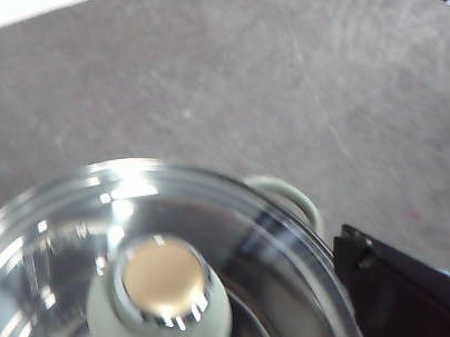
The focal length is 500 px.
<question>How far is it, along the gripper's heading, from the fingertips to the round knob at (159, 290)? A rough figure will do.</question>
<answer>8 centimeters or so.</answer>
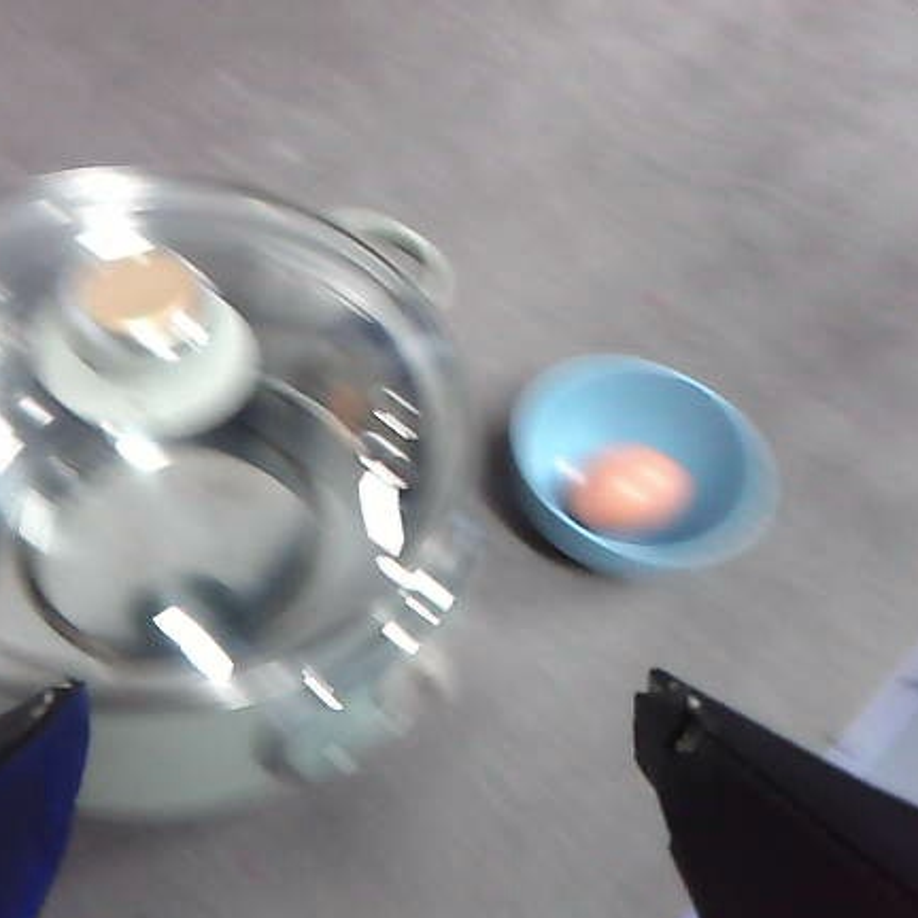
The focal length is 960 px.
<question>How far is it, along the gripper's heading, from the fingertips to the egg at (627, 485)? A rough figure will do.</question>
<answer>33 centimeters or so.</answer>
